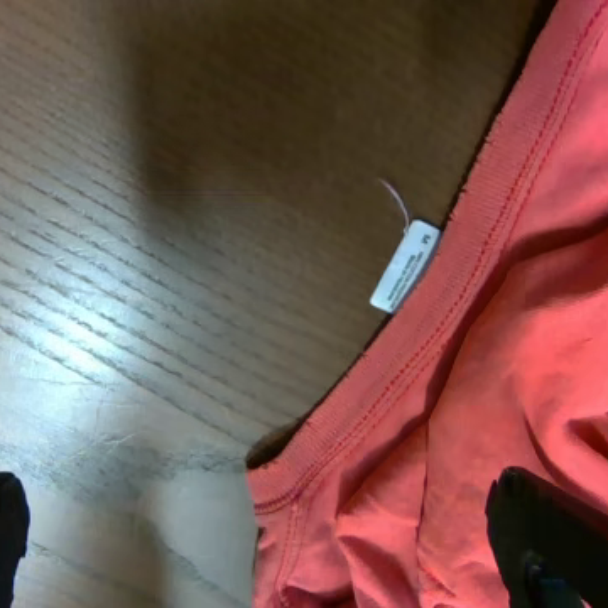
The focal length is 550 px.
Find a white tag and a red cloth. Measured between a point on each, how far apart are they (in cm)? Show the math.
White tag: at (414, 252), depth ≈ 18.2 cm
Red cloth: at (580, 357), depth ≈ 17.1 cm
Difference across the image ≈ 6.0 cm
Depth difference = 18.2 − 17.1 = 1.1 cm
Distance = √(difference across the image² + depth difference²) = √(6.0² + 1.1²) = 6.1 cm
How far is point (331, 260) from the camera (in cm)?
18.1
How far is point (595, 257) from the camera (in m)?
0.166
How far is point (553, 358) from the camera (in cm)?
17.2
